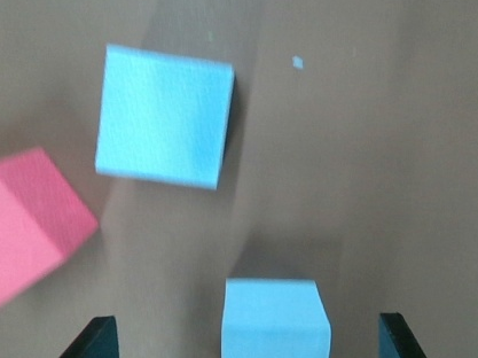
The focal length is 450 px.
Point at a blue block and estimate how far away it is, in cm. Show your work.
Location: (276, 331)
Edge pixels: (221, 353), (328, 355)
Size in the image = √((328 - 221)² + (355 - 353)²) = 107 px
Physical size ≈ 5.4 cm
Depth = focal length × physical size / size in the image = 450 × 5.4 / 107 = 22.7 cm
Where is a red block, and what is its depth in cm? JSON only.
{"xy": [12, 223], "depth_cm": 21.5}
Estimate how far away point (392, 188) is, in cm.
28.7
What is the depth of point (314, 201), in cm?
28.5
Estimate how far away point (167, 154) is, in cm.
21.3
